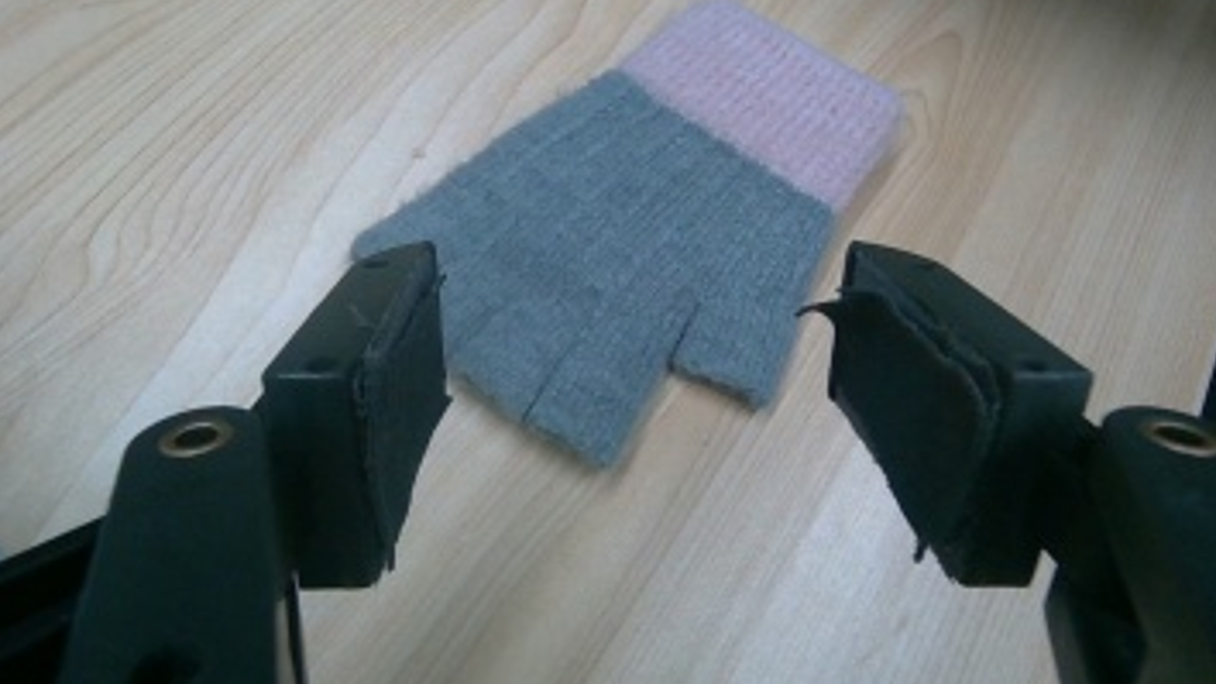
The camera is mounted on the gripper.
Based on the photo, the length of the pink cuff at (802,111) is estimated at 8.0cm.
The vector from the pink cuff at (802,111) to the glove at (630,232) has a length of 7.0cm.
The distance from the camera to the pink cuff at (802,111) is 22.8cm.
